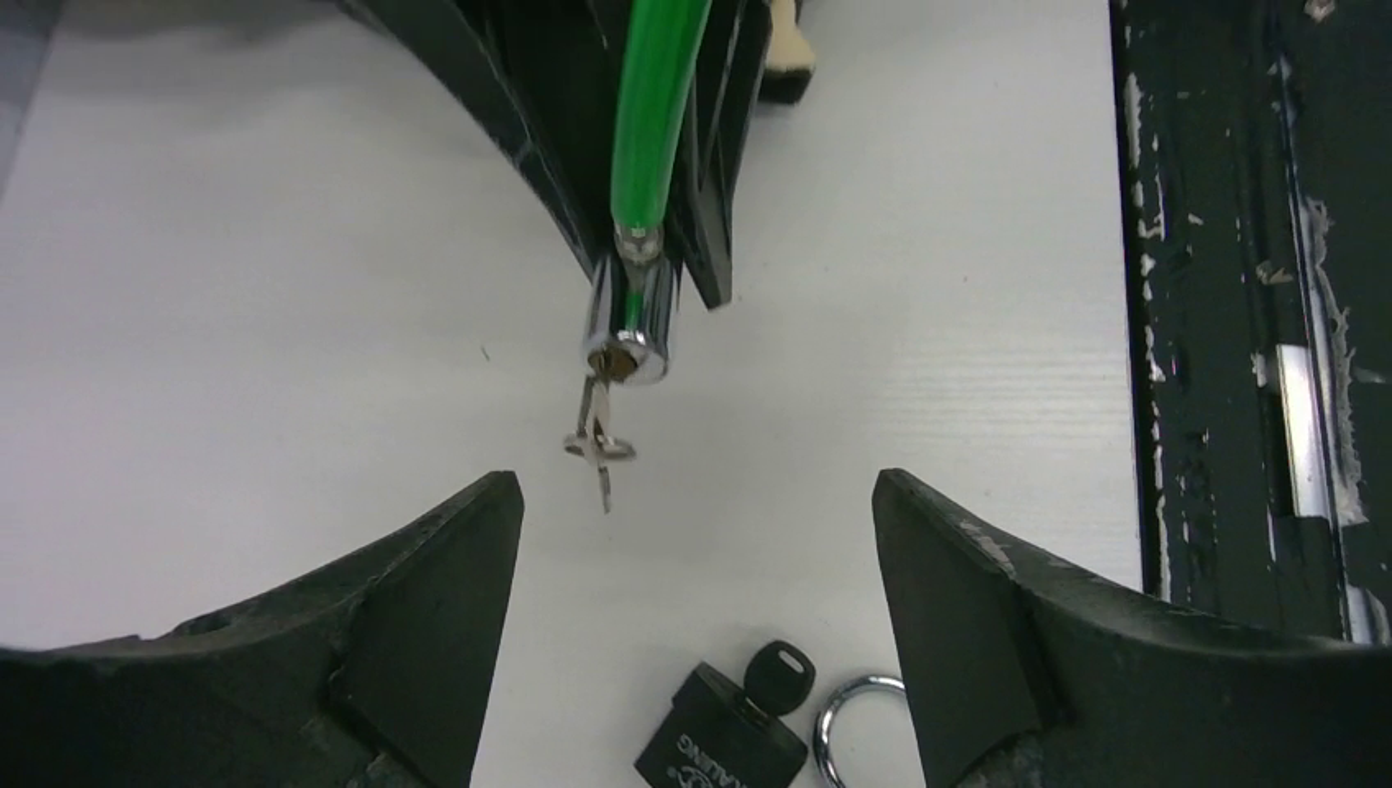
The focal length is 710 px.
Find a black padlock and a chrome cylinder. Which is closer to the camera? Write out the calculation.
Black padlock: pixel (723, 746), depth ~ 27.7 cm
Chrome cylinder: pixel (626, 345), depth ~ 15.8 cm
Depths: 15.8 < 27.7
Closer: chrome cylinder
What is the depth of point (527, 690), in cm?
32.7
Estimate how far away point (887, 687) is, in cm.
29.0
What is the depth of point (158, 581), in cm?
38.8
